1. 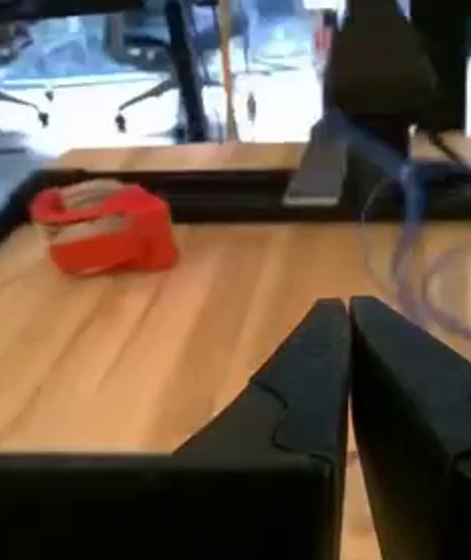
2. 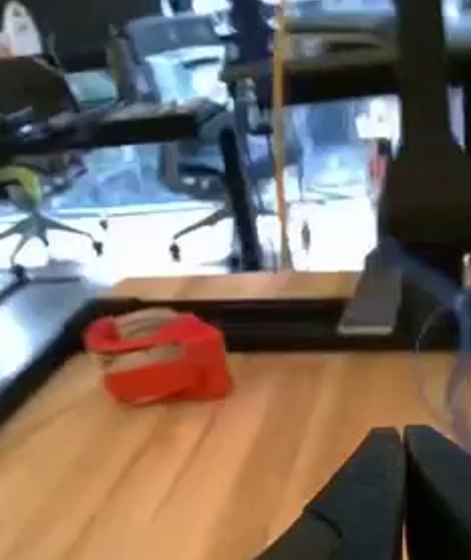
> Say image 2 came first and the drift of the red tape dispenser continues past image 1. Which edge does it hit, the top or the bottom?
the top
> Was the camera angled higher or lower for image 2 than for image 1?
higher
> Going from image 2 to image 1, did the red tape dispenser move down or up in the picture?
up
